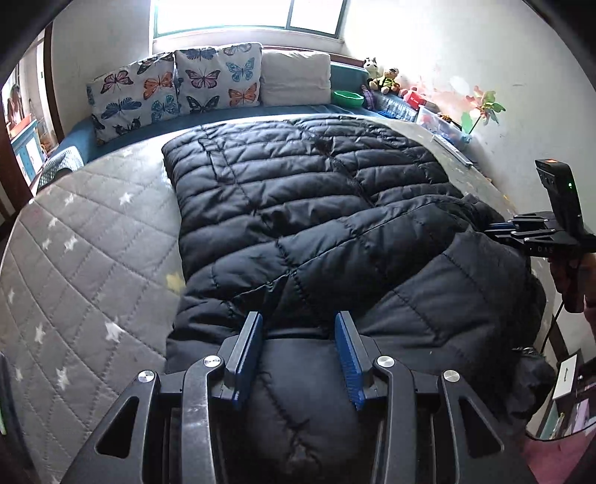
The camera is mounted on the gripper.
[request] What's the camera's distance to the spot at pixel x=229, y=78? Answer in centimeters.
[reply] 108.9 cm.
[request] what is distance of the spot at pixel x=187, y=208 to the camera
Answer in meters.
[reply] 0.210 m.
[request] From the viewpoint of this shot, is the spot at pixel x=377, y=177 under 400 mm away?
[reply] Yep.
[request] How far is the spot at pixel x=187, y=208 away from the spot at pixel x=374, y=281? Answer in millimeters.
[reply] 186 mm.
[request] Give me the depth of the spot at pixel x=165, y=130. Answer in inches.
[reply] 39.7 in.
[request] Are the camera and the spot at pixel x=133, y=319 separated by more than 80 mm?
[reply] Yep.
